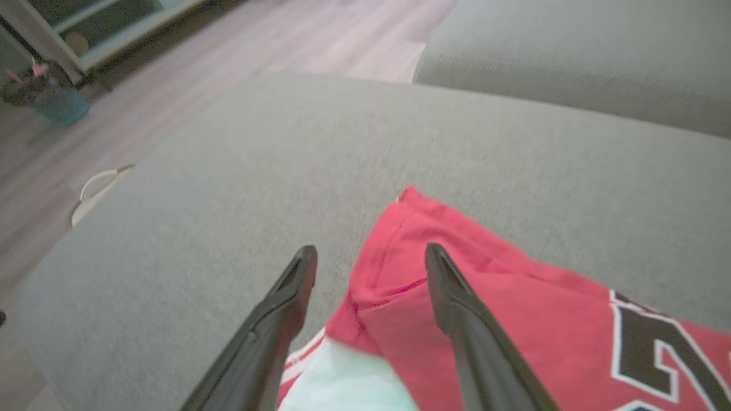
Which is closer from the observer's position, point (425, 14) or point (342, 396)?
point (342, 396)

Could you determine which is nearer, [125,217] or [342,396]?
[342,396]

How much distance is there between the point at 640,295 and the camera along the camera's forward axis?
0.155 m

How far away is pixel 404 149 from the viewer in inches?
10.50

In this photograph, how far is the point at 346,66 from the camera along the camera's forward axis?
3.779 feet

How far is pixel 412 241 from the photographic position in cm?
17.0

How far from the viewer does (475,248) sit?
6.34 inches

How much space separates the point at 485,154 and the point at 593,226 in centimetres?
9.7

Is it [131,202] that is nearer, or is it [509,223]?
[509,223]

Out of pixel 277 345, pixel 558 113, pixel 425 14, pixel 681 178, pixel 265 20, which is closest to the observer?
pixel 277 345

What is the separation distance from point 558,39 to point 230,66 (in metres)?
1.543

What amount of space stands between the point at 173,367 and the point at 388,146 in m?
0.266

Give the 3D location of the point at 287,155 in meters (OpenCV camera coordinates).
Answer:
(-0.086, -0.080, 0.309)

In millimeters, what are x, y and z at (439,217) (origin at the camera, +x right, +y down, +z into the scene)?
(47, -7, 179)

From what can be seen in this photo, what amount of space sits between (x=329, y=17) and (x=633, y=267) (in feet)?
5.770

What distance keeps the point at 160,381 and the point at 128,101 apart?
1.939 meters

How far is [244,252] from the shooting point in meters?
0.252

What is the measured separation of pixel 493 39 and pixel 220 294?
49.7cm

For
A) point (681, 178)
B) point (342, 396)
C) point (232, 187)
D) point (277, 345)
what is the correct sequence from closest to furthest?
point (277, 345) < point (342, 396) < point (681, 178) < point (232, 187)

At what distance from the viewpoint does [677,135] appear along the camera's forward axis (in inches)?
8.22

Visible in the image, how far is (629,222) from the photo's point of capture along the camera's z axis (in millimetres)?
178

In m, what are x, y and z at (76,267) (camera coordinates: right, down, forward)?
(-0.350, 0.047, 0.327)

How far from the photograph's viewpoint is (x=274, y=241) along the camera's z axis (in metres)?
0.247
